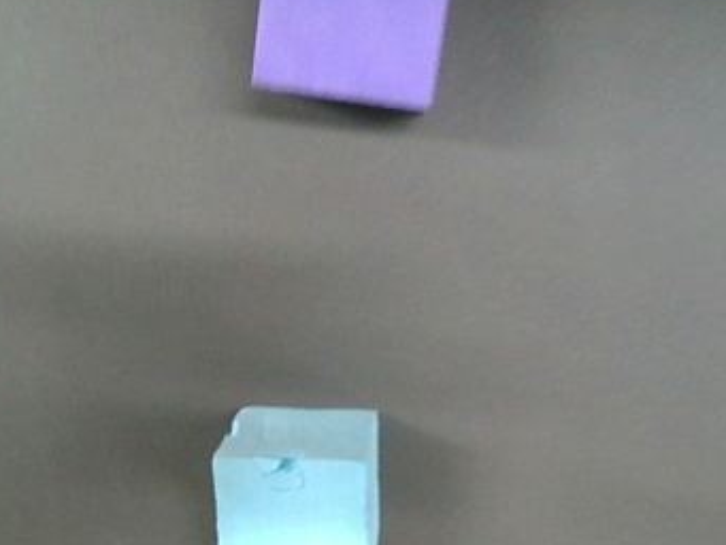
Query: Less than 20 cm from the camera: is that where the blue block seen at (297, 499) is?
Result: no
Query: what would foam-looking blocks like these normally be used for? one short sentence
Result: They're normally used for stacking and building, as toys or for practice.
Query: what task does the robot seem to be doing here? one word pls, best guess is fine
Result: Stacking
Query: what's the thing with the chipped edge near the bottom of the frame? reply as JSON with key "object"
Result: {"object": "light blue block"}
